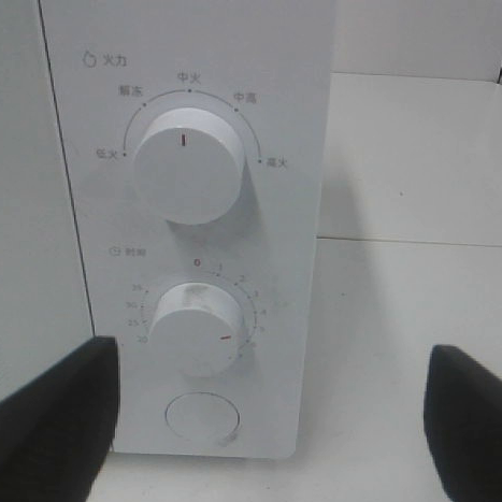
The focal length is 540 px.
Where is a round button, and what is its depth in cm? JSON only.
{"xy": [201, 417], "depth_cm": 26.0}
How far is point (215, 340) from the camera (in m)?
0.214
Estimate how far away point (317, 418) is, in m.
0.321
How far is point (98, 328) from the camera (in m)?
0.234
